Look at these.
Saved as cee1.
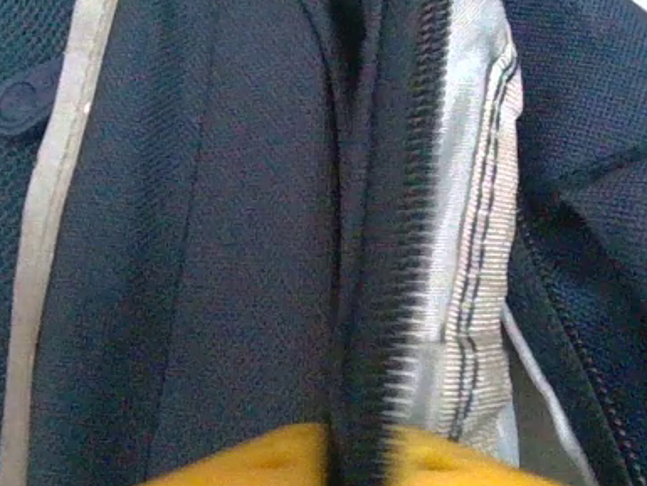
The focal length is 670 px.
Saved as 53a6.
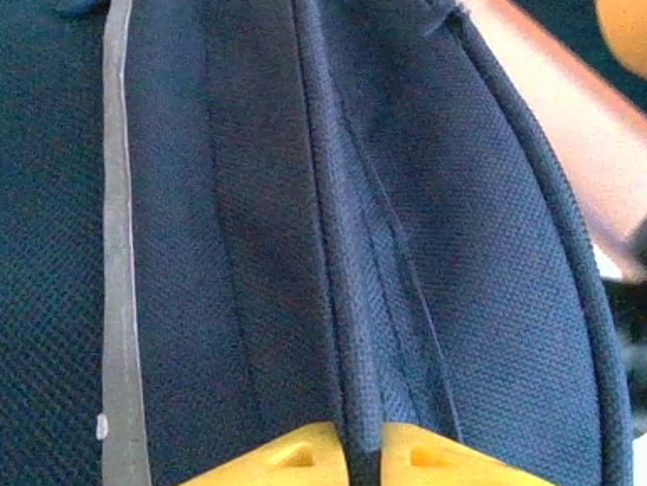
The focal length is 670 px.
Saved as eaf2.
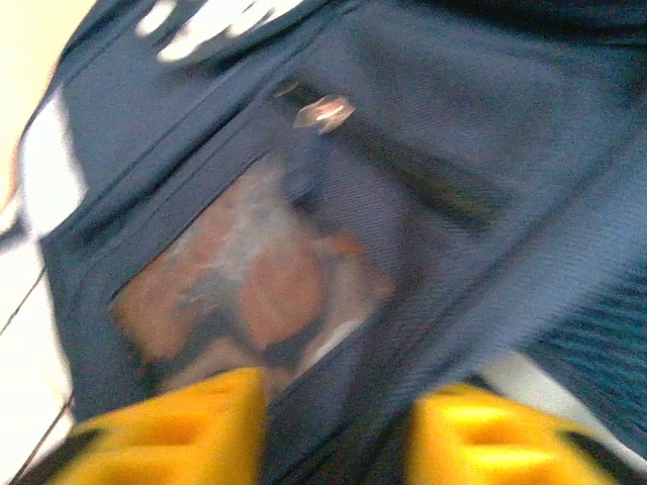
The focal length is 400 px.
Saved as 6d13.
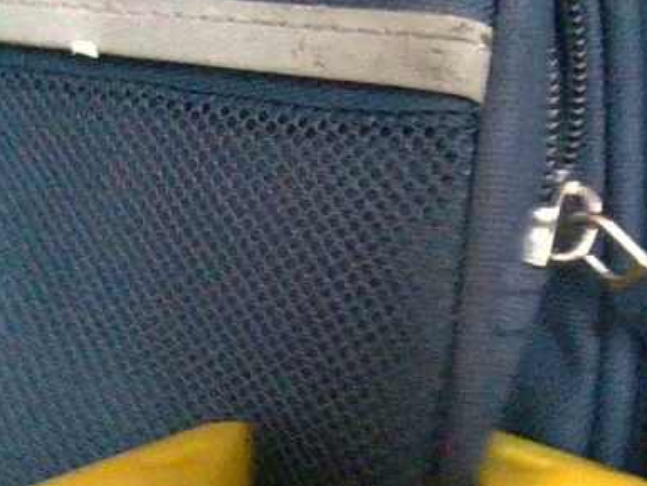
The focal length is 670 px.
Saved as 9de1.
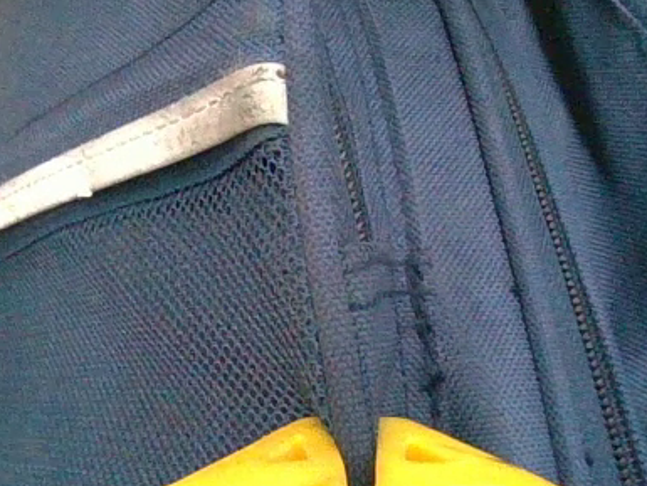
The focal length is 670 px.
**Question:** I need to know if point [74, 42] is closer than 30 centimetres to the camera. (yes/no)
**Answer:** Yes.

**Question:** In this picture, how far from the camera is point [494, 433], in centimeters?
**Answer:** 12

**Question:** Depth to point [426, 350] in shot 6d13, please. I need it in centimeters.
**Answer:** 8

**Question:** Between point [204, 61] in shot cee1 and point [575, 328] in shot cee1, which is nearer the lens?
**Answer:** point [575, 328] in shot cee1

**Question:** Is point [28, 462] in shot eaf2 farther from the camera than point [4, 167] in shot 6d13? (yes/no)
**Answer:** Yes.

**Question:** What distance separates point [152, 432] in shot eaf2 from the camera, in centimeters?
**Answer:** 7

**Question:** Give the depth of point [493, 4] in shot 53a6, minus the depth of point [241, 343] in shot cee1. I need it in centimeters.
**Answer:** 58

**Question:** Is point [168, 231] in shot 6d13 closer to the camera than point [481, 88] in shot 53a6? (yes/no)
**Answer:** Yes.

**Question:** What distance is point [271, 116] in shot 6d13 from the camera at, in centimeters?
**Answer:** 9

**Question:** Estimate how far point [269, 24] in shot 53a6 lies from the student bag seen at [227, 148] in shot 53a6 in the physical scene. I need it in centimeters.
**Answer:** 3

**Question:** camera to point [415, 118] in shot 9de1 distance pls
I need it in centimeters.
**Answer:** 13

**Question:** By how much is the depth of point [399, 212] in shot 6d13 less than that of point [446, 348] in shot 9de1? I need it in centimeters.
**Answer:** 3

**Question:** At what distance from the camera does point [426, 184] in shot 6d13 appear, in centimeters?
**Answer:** 8

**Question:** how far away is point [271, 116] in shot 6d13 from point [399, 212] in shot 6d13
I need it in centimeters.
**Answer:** 2

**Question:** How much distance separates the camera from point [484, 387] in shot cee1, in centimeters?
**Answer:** 10

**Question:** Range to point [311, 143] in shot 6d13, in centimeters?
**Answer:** 9

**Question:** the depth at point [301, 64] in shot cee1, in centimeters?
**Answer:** 13

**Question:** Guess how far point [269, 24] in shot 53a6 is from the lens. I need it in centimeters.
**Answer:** 13

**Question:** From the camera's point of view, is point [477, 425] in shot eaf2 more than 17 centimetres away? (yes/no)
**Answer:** No.

